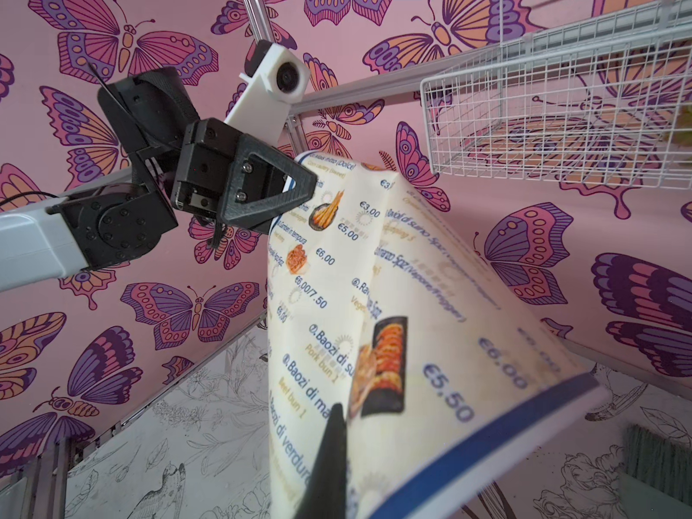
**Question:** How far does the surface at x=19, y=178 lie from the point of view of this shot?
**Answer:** 47.7 centimetres.

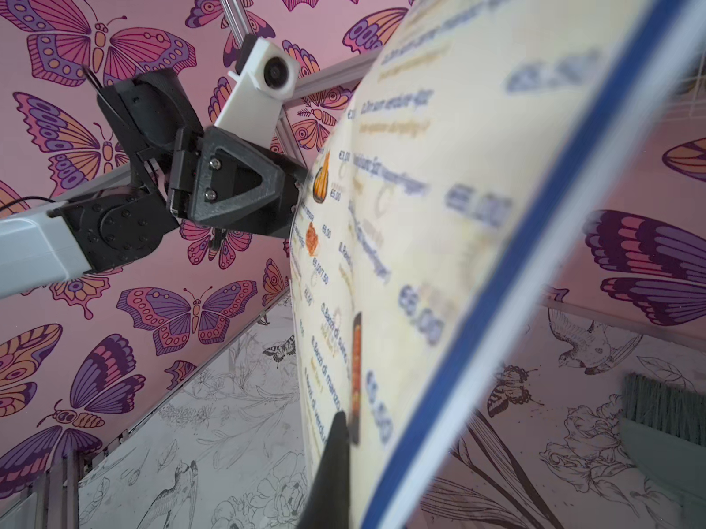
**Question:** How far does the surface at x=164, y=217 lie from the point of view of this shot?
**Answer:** 27.8 centimetres.

